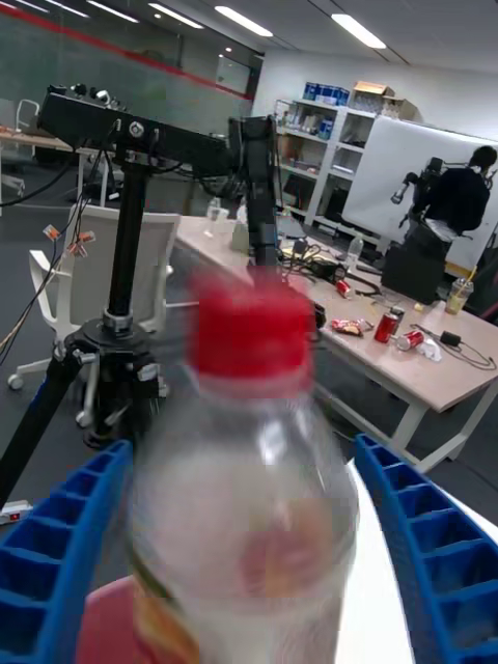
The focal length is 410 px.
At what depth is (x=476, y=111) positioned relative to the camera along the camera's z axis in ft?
18.647

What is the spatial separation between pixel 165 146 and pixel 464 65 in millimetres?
6872

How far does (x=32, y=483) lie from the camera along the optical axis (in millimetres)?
1461

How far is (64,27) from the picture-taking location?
5587 millimetres

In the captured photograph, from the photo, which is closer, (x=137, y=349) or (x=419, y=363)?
(x=137, y=349)

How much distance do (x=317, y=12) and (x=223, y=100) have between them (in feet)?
9.655

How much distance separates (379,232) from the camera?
6.169 metres

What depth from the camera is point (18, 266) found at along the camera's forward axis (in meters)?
3.047

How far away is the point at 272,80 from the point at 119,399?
27.825 feet

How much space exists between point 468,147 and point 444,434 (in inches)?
174.57

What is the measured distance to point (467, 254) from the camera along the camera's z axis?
18.041 ft

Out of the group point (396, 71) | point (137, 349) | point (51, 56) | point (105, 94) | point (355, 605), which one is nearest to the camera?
point (355, 605)

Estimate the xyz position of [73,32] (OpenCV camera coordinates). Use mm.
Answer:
(-2447, -4246, 5674)

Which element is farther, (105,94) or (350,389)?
(105,94)

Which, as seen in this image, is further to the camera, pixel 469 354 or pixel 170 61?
pixel 170 61

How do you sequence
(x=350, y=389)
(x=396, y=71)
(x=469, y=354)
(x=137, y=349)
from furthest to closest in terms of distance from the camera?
1. (x=396, y=71)
2. (x=350, y=389)
3. (x=469, y=354)
4. (x=137, y=349)

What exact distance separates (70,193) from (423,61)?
5.317m

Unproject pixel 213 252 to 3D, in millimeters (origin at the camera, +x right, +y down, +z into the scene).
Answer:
(-158, -382, 1907)

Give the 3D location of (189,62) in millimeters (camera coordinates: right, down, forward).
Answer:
(-991, -4668, 6935)

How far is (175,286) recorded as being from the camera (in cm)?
342.4

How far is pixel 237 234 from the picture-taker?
200.5 cm

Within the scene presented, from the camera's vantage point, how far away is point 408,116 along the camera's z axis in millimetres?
6175

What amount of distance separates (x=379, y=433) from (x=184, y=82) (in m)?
7.365
